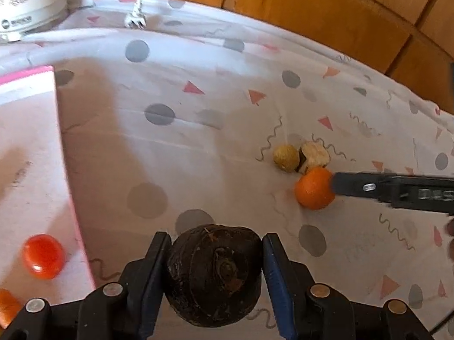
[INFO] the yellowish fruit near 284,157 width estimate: 0.028 metres
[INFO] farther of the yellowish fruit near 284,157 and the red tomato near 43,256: The yellowish fruit
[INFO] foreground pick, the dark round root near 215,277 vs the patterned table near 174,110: The dark round root
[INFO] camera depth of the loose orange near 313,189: 0.218 metres
